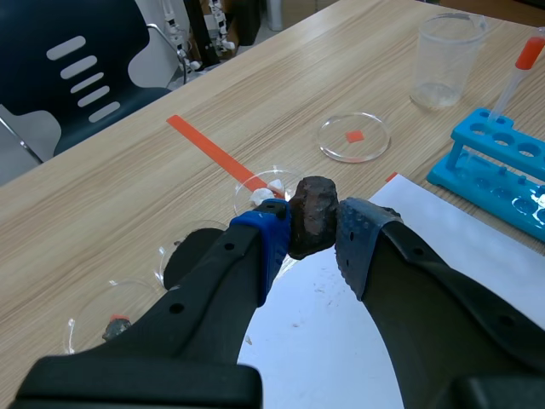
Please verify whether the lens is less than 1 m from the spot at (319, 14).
Yes
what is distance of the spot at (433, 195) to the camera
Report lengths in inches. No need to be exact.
14 in
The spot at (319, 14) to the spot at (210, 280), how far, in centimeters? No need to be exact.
70 cm
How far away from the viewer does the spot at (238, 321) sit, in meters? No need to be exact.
0.10 m
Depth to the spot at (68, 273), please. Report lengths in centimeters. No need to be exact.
36 cm
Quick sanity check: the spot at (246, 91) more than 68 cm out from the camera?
No
